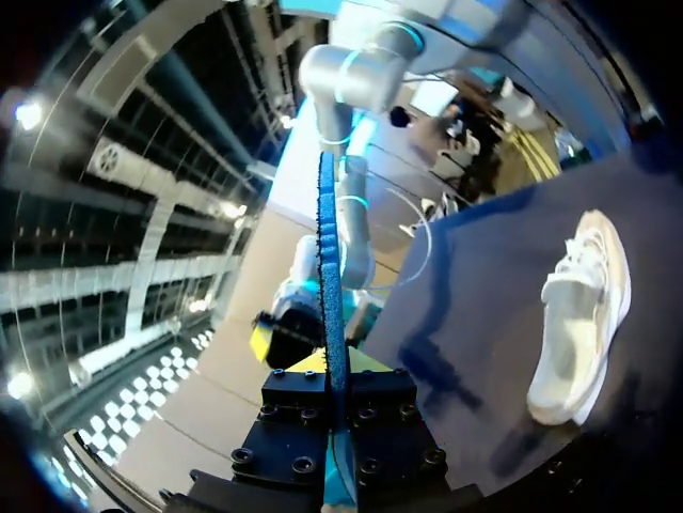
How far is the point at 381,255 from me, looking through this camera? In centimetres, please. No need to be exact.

235

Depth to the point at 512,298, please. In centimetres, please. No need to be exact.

34

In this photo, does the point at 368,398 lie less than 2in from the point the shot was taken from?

no

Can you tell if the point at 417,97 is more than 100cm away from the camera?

yes

